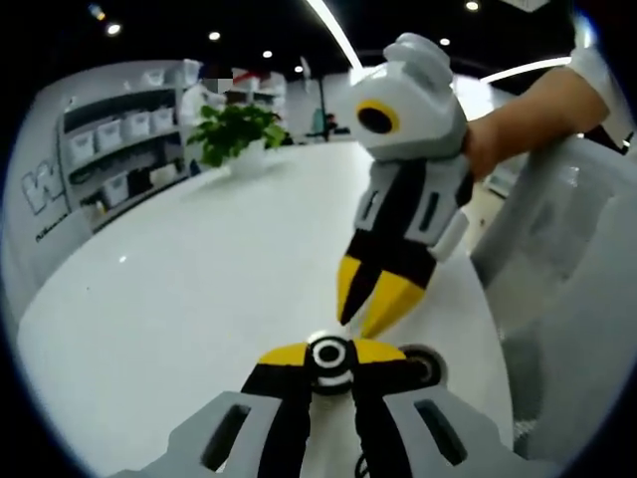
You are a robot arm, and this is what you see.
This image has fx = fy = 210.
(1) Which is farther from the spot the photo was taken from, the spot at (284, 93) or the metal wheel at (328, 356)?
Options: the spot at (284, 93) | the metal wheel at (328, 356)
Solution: the spot at (284, 93)
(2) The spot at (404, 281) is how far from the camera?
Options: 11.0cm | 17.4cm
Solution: 11.0cm
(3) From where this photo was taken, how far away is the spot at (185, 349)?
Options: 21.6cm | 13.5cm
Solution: 13.5cm
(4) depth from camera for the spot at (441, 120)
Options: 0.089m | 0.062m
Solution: 0.089m
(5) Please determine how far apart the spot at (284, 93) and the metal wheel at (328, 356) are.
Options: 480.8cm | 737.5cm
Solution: 480.8cm
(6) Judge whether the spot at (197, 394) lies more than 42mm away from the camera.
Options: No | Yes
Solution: Yes
